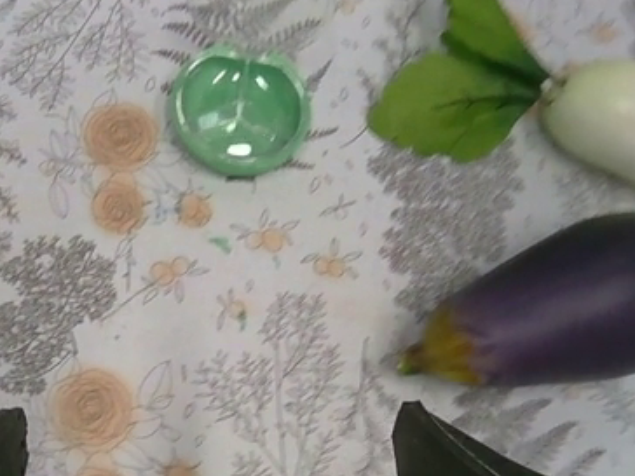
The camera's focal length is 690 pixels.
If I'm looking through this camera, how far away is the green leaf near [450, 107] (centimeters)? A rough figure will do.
The green leaf near [450, 107] sits about 38 centimetres away.
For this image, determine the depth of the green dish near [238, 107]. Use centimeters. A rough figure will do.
It's about 37 centimetres away.
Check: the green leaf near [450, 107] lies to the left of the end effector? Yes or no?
No.
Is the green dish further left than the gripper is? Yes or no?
No.
